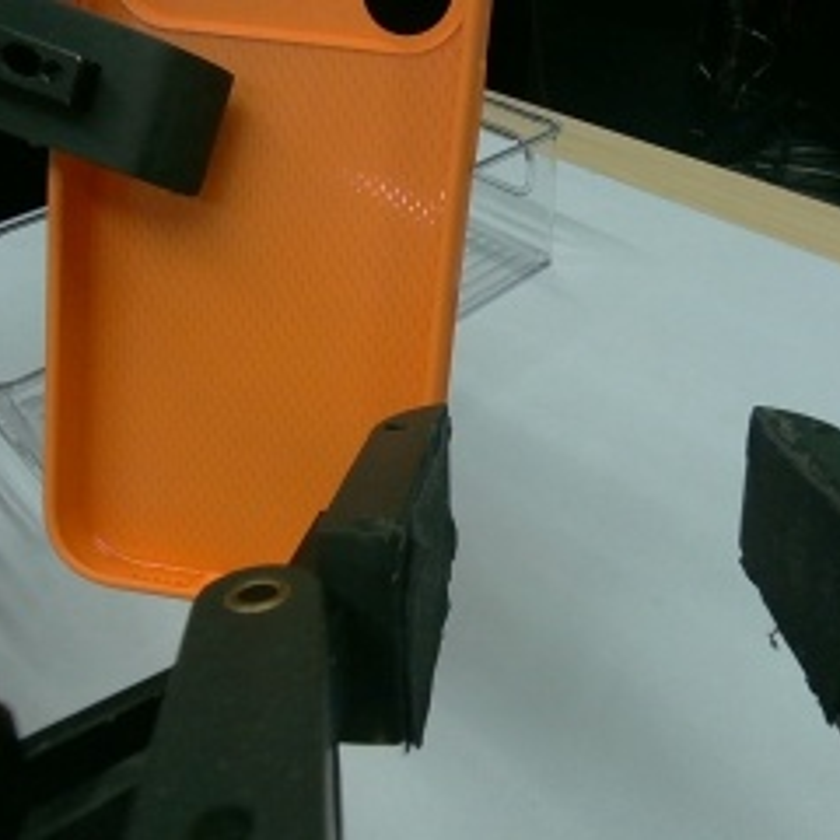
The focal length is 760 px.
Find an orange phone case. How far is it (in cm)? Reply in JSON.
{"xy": [253, 299], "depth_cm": 14.0}
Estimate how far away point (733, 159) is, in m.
1.794
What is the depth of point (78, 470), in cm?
14.7
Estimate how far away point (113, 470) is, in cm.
14.8
